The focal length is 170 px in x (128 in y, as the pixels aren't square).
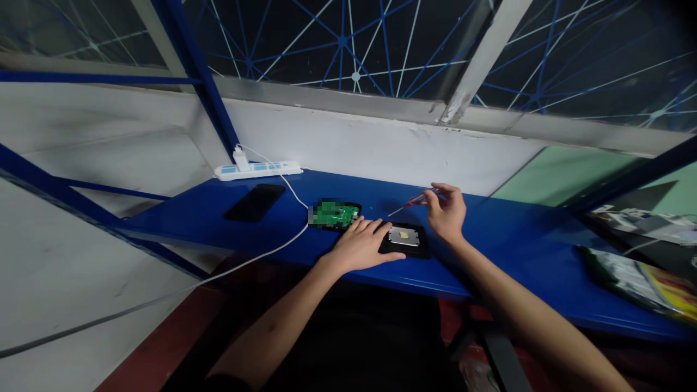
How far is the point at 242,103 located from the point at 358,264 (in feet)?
2.277

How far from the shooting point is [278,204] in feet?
1.396

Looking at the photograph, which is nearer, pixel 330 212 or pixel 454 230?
pixel 454 230

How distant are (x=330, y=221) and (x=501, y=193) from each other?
1.911 ft

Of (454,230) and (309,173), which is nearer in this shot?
(454,230)

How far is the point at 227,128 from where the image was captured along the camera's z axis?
1.721 feet

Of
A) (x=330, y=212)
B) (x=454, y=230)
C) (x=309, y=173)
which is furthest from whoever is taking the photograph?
(x=309, y=173)

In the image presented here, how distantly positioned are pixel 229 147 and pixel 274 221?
403 millimetres

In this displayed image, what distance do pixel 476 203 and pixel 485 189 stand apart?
0.069m

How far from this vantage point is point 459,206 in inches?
11.93

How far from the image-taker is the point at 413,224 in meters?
0.404

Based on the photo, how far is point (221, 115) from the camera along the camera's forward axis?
49.7 cm

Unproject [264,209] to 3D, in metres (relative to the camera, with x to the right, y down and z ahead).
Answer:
(-0.218, 0.049, 0.404)

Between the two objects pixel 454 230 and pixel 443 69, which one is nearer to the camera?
pixel 454 230

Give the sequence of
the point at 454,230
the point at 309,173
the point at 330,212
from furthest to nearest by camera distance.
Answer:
1. the point at 309,173
2. the point at 330,212
3. the point at 454,230

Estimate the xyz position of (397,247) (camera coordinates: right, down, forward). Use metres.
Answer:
(0.083, 0.143, 0.344)

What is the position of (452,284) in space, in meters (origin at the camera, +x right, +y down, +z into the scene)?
(0.171, 0.212, 0.300)

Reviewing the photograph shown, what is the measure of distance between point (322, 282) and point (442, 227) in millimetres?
232

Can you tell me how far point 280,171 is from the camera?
1.797ft

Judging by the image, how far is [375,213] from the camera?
17.02 inches

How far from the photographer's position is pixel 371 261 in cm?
29.3

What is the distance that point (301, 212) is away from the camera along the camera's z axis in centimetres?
41.2

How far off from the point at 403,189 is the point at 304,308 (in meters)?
0.459
